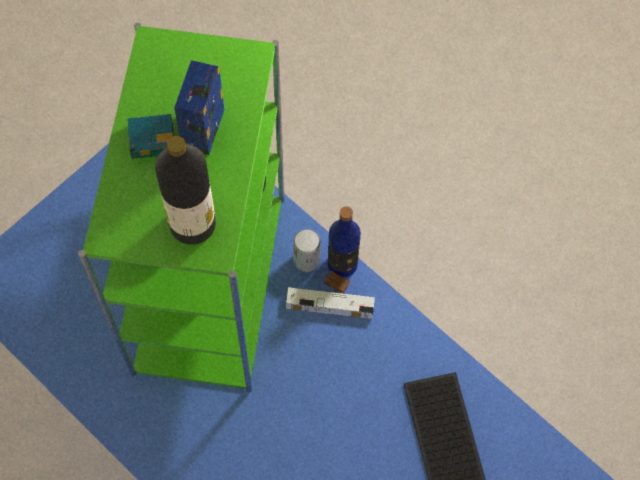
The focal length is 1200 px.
How far is the box seen at 200,106 to the bottle seen at 186,191, in m? 0.21 m
How far does point 155,280 sit from point 155,137, in m? 0.33 m
Please verify whether the lens is less than 2 m from point 463,387. True or false? False
Distance of the box seen at 200,106 from the lens, in m? 2.18 m
Of the bottle seen at 186,191 and point 202,336, which sits deeper in the scene? Point 202,336
Depth estimate for point 225,143, please. Answer in m. 2.33 m
